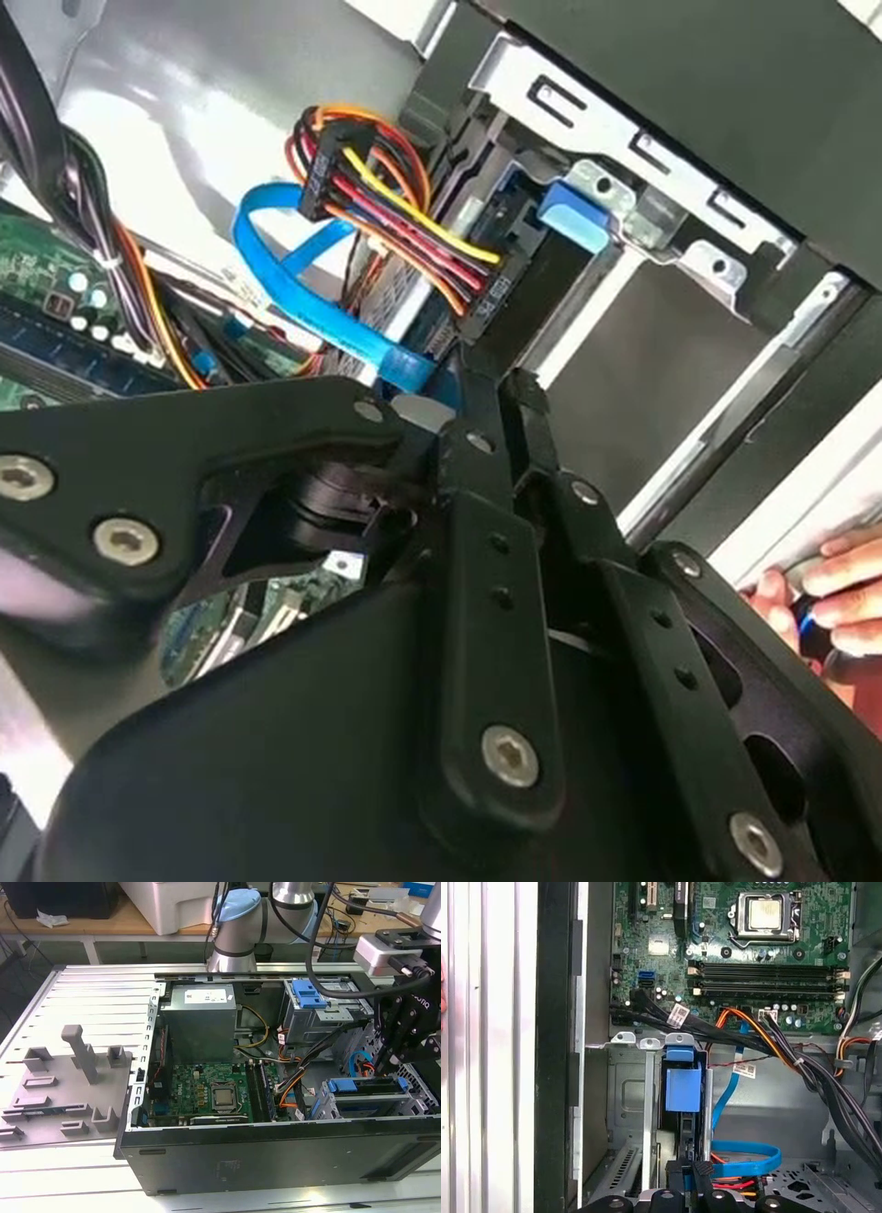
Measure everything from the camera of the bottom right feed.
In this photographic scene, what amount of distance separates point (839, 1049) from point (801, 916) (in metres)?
0.142

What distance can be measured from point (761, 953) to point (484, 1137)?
0.379 m

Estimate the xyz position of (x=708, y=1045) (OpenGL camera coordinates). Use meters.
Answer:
(0.042, 0.001, -0.273)

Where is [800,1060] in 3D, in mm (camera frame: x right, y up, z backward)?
(121, -11, -262)

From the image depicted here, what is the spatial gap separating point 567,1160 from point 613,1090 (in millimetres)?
168

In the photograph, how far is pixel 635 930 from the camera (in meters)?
0.329

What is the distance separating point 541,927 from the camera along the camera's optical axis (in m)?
0.174

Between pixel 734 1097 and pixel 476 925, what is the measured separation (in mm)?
358

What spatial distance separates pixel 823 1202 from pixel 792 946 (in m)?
0.248

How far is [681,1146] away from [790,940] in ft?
0.798

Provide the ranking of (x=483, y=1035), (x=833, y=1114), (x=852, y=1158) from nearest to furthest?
1. (x=833, y=1114)
2. (x=852, y=1158)
3. (x=483, y=1035)

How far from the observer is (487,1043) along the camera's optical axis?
36.2cm

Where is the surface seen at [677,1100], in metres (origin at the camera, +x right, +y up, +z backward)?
(0.010, -0.033, -0.186)

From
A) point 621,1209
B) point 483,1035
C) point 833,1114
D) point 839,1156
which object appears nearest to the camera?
point 621,1209

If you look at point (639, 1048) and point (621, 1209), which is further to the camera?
point (639, 1048)

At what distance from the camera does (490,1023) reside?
36.2 centimetres

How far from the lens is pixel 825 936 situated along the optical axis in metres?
0.314

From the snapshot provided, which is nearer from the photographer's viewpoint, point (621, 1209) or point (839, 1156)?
point (621, 1209)

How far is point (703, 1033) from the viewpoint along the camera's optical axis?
0.862 ft

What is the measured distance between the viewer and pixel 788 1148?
0.335m

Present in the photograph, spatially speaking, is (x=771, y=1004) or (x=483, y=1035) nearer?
(x=771, y=1004)

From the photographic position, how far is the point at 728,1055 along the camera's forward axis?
1.074 ft

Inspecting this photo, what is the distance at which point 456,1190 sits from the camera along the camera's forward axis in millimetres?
367
